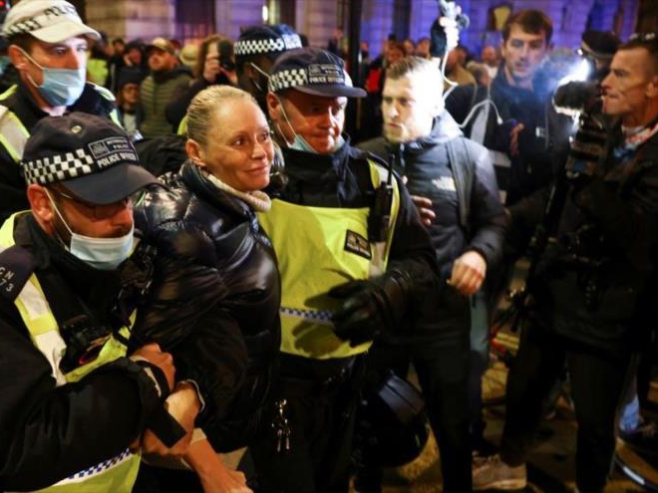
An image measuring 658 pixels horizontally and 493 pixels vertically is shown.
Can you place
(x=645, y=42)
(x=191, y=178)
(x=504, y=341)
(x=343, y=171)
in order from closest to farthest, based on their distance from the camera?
(x=191, y=178) → (x=343, y=171) → (x=645, y=42) → (x=504, y=341)

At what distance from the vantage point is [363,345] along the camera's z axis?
269cm

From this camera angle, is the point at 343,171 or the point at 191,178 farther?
the point at 343,171

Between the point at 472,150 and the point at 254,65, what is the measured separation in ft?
4.54

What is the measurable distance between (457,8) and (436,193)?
174 centimetres

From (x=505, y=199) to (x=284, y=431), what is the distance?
2736mm

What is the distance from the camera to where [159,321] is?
1882 mm

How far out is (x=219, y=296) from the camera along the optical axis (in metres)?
1.99

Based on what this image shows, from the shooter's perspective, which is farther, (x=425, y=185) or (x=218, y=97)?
(x=425, y=185)

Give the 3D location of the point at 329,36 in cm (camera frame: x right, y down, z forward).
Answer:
(1, -646, 2076)

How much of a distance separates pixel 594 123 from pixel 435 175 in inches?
28.6

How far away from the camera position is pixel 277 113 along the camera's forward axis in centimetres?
274

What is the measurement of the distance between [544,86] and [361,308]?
2778 mm

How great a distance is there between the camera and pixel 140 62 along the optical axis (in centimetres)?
955

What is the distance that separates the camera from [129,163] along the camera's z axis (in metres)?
1.75

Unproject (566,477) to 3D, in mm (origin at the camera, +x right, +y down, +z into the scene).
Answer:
(1345, 1312, 3919)

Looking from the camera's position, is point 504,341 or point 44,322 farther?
point 504,341

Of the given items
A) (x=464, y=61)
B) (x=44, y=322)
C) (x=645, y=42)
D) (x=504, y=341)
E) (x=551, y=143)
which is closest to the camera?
(x=44, y=322)

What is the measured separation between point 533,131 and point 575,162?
57.1 inches

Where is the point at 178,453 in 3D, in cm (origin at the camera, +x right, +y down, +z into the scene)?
(-40, 56, 179)

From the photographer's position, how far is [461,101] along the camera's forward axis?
4617 millimetres

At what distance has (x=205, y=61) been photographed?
4.98 meters

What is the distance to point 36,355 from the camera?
1534mm
